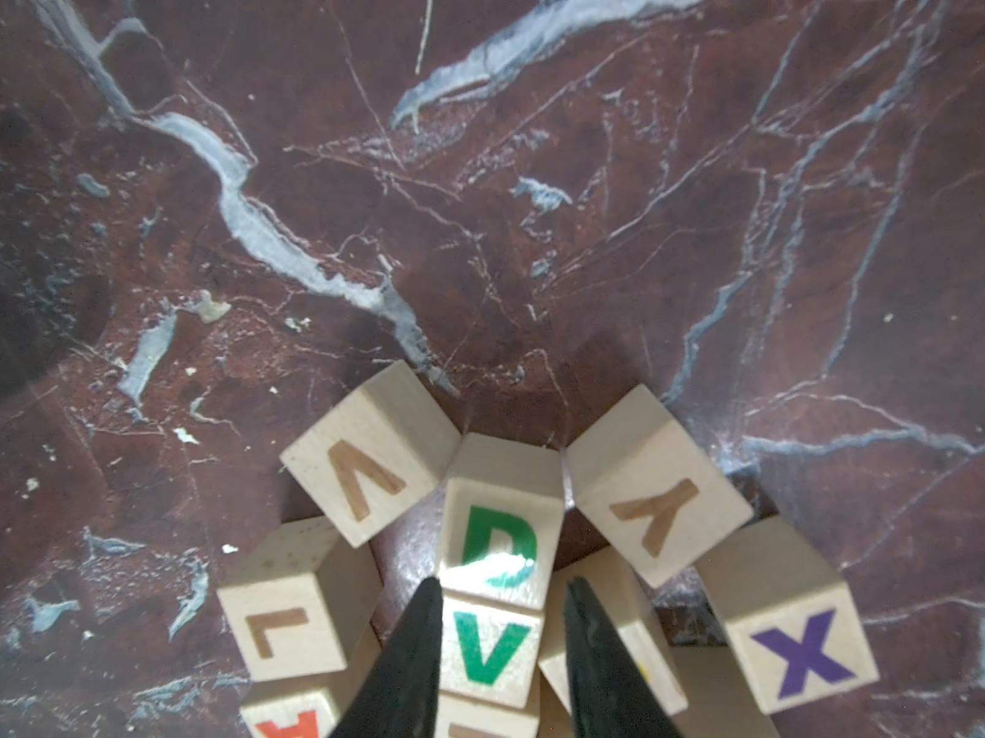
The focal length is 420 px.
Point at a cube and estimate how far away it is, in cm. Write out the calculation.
Position in the image: (369, 462)
Edge pixels: (337, 404), (417, 501)
Span in pixels = √((417 − 337)² + (501 − 404)²) = 126 px
Real span ≈ 2.9 cm
Distance = focal length × real span / span in pixels = 420 × 2.9 / 126 = 9.7 cm
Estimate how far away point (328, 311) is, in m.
0.127
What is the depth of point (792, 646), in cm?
10.2
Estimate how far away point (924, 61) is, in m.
0.101
